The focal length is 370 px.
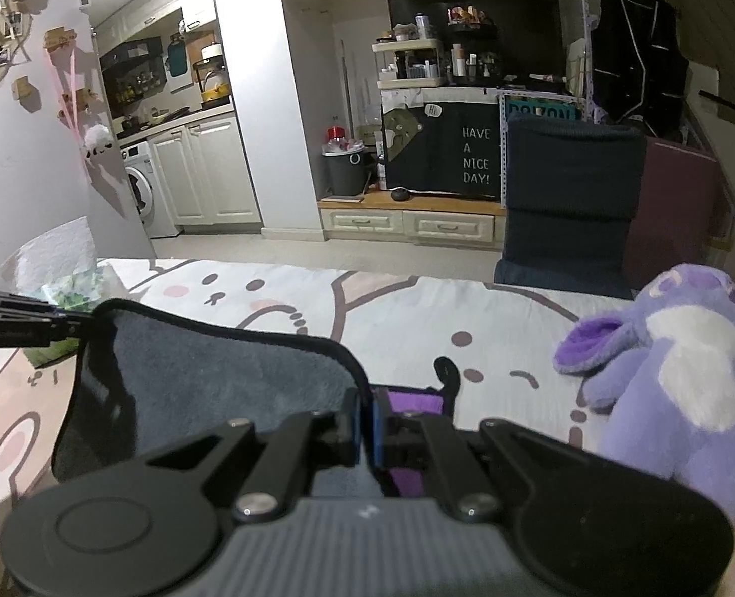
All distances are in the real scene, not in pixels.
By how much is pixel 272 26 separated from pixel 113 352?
6.556 feet

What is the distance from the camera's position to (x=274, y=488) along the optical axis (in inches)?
2.35

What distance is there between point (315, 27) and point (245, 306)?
206.1 centimetres

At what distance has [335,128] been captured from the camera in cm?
204.7

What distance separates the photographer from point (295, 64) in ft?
5.50

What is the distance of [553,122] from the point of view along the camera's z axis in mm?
766

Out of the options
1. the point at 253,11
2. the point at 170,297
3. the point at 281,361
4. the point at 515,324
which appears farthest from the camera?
the point at 253,11

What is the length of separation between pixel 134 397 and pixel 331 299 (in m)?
0.24

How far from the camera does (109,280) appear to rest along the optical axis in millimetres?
413

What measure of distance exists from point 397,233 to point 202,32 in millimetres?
1983

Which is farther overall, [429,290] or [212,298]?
[212,298]

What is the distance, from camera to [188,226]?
2694 millimetres

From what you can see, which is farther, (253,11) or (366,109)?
(366,109)

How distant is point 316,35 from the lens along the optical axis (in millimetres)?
1766

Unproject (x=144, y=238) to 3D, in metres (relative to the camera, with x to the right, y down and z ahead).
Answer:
(-0.782, -0.217, 1.137)

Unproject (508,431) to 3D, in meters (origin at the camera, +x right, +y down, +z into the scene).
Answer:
(0.034, 0.032, 0.081)

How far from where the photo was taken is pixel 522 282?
0.95 meters

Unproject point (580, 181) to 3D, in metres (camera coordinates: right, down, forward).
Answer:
(0.540, -0.301, 0.808)

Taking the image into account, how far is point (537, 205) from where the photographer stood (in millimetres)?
886

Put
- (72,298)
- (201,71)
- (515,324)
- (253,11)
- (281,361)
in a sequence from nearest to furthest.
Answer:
(281,361)
(515,324)
(72,298)
(253,11)
(201,71)

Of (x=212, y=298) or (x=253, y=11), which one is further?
(x=253, y=11)

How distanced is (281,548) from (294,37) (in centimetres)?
215.5

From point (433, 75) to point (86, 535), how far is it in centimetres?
197.7
